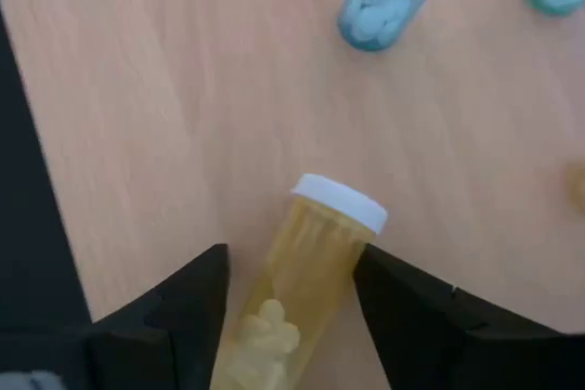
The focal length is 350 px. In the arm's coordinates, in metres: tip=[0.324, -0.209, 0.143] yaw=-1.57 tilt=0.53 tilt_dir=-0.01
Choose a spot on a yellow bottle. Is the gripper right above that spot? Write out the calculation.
Yellow bottle: at (335, 221)
Where the gripper would land: (289, 256)
Offset right in the picture ≈ 0.011 m
Offset up in the picture ≈ 0.009 m
Picture right, in the arm's axes = (cos(yaw), sin(yaw)) = (cos(-1.57), sin(-1.57)) = (0.001, -1.000)
Picture up, in the arm's axes = (-sin(yaw), cos(yaw)) = (1.000, 0.001)
Move = offset right · picture right + offset up · picture up = 0.011 · (0.001, -1.000) + 0.009 · (1.000, 0.001) = (0.009, -0.011) m
New position = tip + move = (0.324, -0.209) + (0.009, -0.011) = (0.333, -0.220) m
Length of the move = √(0.009² + (-0.011)²) = 0.014 m
Lined up (within 0.02 m)? 0.014 < 0.02, so yes
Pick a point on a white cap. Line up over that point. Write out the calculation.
White cap: at (315, 187)
Where the gripper would land: (289, 256)
Offset right in the picture ≈ 0.007 m
Offset up in the picture ≈ 0.020 m
Picture right, in the arm's axes = (cos(yaw), sin(yaw)) = (cos(-1.57), sin(-1.57)) = (0.001, -1.000)
Picture up, in the arm's axes = (-sin(yaw), cos(yaw)) = (1.000, 0.001)
Move = offset right · picture right + offset up · picture up = 0.007 · (0.001, -1.000) + 0.020 · (1.000, 0.001) = (0.020, -0.007) m
New position = tip + move = (0.324, -0.209) + (0.020, -0.007) = (0.344, -0.216) m
Length of the move = √(0.020² + (-0.007)²) = 0.021 m
Lined up to begin with (within 0.02 m)? 0.021 ≥ 0.02, so no
